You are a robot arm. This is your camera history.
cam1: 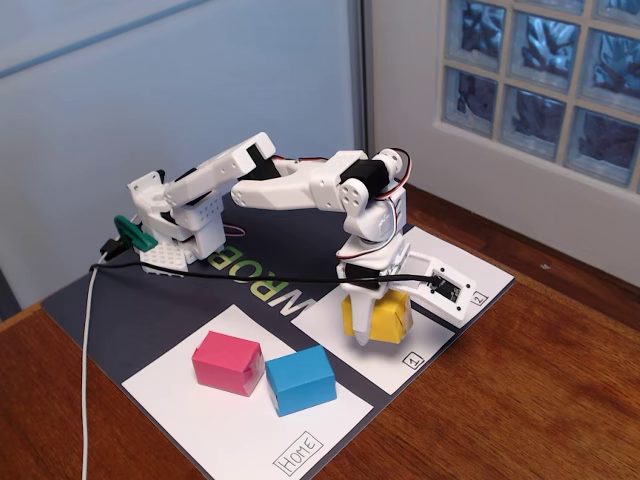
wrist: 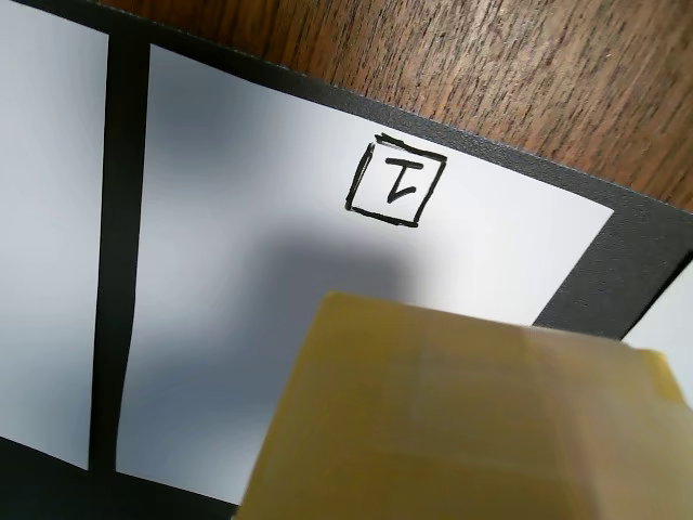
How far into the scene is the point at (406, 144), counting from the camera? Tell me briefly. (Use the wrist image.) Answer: 0.116 m.
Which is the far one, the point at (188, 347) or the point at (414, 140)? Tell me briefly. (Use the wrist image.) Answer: It's the point at (188, 347).
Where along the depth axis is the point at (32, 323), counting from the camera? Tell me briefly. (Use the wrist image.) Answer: About 0.153 m from the camera.
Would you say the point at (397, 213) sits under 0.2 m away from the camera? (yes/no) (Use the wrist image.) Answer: Yes
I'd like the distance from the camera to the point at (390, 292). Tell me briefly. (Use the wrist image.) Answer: Close to 0.145 m.
